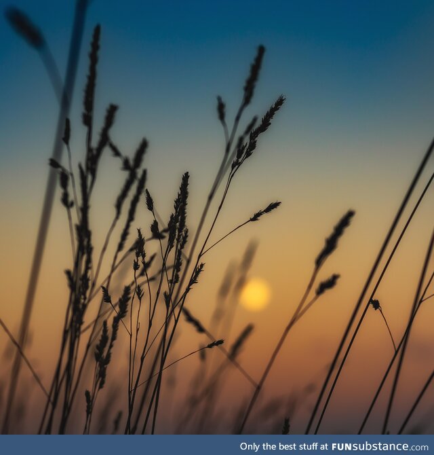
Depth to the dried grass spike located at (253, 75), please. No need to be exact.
39cm.
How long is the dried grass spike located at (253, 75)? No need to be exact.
4cm.
